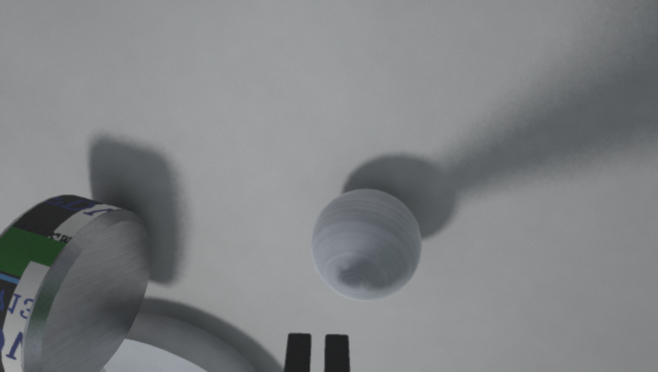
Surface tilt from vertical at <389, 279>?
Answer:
54°.
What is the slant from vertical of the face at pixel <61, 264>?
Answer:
15°.
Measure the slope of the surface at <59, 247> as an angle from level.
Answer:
75°.
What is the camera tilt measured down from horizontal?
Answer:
52°.
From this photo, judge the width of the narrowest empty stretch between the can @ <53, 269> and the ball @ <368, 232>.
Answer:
8.8 centimeters.
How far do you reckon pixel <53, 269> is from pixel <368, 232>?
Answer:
12.0 centimeters.
